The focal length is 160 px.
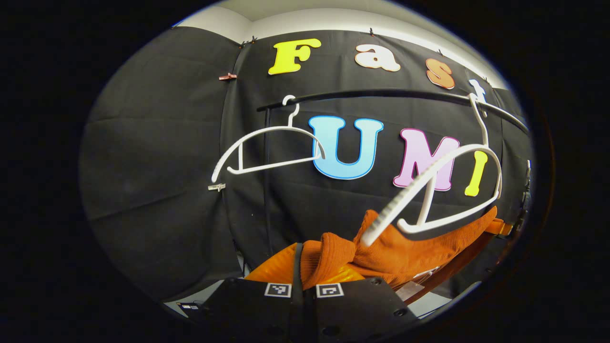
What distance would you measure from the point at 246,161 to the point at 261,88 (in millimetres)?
466

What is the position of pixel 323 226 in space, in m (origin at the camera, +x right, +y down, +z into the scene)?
(0.096, 0.302, 0.738)

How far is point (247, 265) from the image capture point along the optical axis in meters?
1.013

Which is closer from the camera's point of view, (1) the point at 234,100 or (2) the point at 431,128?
(2) the point at 431,128

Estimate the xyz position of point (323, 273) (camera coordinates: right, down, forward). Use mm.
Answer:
(13, 77, 83)

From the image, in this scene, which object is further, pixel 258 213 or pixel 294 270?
pixel 258 213

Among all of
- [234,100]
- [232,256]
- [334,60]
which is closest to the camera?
[334,60]

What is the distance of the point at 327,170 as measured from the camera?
2.211 ft

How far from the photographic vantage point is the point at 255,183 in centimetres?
78.9

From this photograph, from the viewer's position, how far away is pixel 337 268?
0.301 ft

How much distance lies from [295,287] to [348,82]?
0.794 metres

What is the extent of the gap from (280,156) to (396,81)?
73.2 centimetres

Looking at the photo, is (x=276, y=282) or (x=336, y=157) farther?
(x=336, y=157)

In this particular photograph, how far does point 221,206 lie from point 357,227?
770 mm

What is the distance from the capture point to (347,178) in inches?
25.81

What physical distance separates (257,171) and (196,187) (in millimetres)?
346

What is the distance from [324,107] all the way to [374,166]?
36.9cm

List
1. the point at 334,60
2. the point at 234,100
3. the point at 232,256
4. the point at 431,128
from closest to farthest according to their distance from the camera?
1. the point at 431,128
2. the point at 334,60
3. the point at 234,100
4. the point at 232,256

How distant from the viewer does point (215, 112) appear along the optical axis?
66.9 centimetres

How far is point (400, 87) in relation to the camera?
506mm

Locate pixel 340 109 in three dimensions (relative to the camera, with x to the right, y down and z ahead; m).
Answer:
(0.162, -0.329, 0.610)

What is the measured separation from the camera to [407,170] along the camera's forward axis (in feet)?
1.850

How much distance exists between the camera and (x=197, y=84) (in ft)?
1.644
